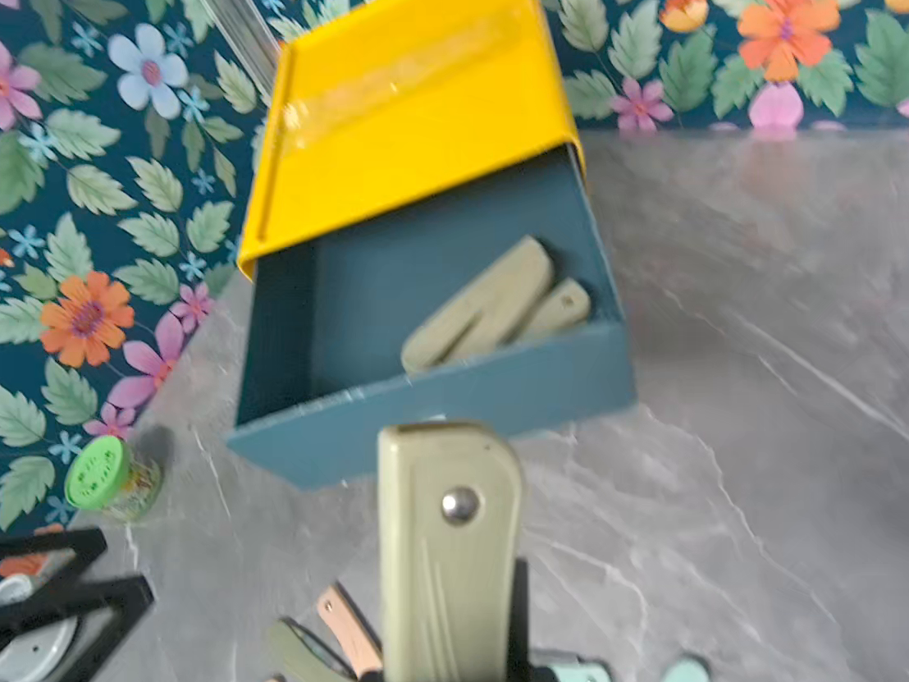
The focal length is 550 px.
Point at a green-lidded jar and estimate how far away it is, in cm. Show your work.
Pixel: (112, 485)
Edges: (71, 465), (158, 490)
Span in pixels = sqrt((158 - 71)^2 + (490 - 465)^2) = 91 px
Physical span: about 8.6 cm
Depth = focal length * physical span / span in pixels = 550 * 8.6 / 91 = 52.0 cm
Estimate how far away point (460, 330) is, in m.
0.29
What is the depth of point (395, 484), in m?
0.08
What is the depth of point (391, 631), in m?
0.08
